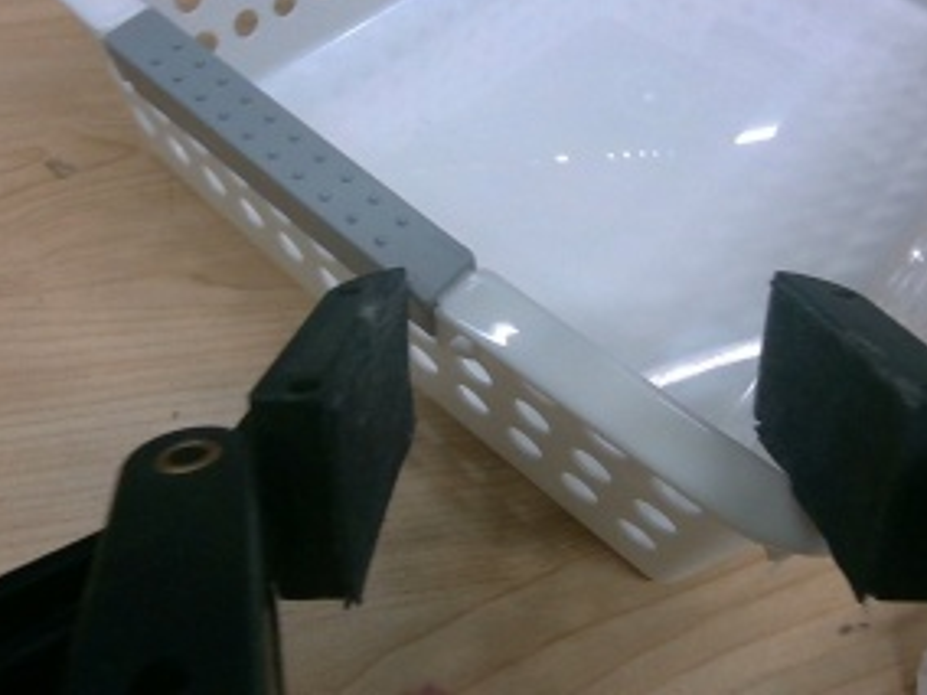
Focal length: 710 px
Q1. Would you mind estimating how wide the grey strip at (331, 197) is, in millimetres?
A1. I'd say 14 millimetres.

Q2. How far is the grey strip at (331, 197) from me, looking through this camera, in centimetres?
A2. The depth is 11.0 centimetres.

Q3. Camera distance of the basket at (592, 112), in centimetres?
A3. 23.8 centimetres, roughly.

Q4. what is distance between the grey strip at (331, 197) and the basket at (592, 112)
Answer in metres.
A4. That's roughly 0.147 metres.

